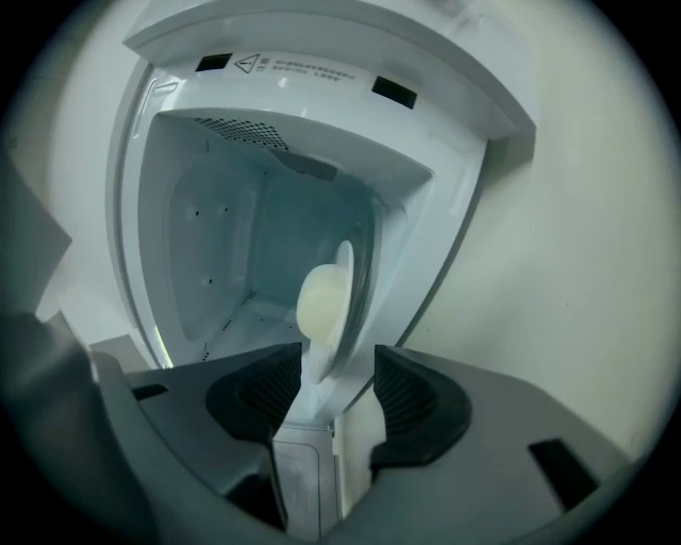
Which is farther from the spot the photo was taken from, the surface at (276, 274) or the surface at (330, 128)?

The surface at (276, 274)

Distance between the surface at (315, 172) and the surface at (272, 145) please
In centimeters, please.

8.7 centimeters

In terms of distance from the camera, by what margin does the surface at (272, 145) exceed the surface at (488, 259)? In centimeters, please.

3.2 centimeters

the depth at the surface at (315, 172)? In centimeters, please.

19.0 centimeters

